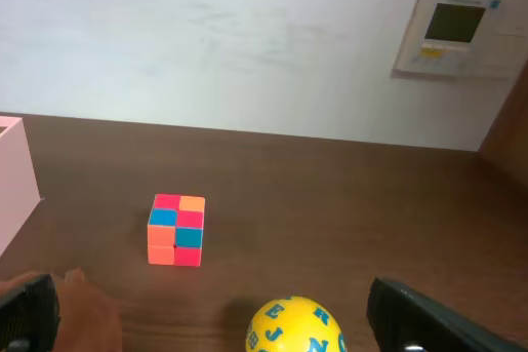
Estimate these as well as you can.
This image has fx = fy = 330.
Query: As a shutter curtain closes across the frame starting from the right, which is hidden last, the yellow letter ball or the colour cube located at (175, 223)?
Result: the colour cube
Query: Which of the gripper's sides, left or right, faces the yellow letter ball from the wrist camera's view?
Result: right
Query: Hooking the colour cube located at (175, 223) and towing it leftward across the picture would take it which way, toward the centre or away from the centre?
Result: away from the centre
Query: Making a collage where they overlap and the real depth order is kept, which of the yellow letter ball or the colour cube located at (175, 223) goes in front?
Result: the yellow letter ball
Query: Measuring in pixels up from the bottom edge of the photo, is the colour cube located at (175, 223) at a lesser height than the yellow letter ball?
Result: no
